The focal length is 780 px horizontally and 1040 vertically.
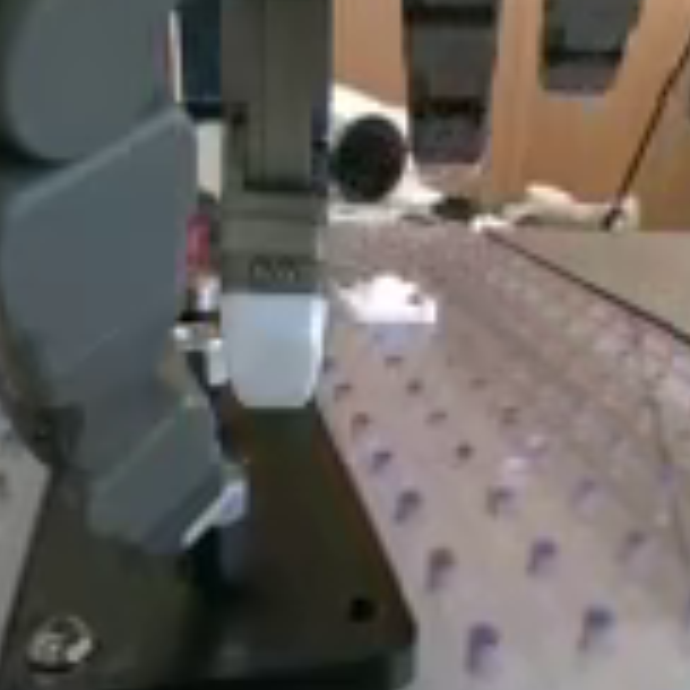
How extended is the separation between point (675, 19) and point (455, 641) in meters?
3.27

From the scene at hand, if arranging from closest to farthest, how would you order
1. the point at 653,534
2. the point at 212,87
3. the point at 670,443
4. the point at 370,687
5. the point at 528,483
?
the point at 370,687
the point at 653,534
the point at 528,483
the point at 670,443
the point at 212,87

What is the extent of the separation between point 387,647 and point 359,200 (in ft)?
3.40

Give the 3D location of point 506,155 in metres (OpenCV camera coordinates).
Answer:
(0.602, -0.530, 2.859)

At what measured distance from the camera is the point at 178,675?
0.12 m

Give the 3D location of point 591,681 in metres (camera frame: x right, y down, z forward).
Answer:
(0.044, 0.046, 0.135)

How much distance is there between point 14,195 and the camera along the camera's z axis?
0.225 ft

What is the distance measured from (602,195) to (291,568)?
308.3 cm

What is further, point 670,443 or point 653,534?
point 670,443

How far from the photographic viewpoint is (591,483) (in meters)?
0.21

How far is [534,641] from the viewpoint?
0.14 meters

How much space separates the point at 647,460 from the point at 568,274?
0.25m

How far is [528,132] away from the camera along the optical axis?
287.5cm

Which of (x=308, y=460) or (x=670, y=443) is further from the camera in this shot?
(x=670, y=443)

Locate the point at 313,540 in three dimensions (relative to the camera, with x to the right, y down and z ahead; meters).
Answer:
(-0.006, 0.030, 0.160)

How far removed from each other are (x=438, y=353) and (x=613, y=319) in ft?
0.35

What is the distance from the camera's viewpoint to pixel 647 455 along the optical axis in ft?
0.73

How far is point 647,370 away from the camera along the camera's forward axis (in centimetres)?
29.4

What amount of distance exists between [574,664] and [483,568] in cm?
3.2

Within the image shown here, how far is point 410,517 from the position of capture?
18.7 centimetres

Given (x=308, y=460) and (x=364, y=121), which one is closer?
(x=308, y=460)

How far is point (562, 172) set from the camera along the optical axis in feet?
9.67

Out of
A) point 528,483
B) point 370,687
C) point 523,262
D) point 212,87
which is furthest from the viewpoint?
point 212,87
